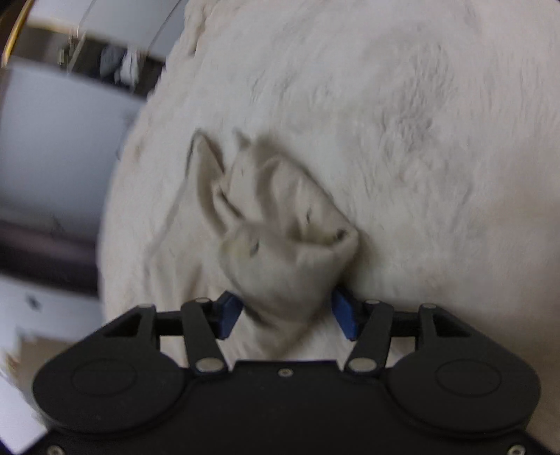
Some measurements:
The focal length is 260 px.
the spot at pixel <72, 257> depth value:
2.159 m
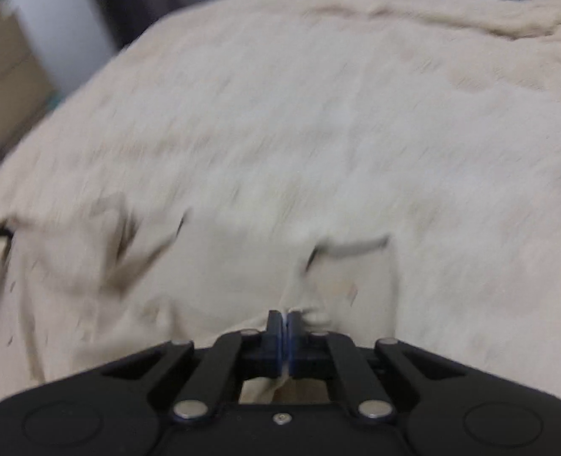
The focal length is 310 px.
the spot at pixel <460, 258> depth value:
0.204 m
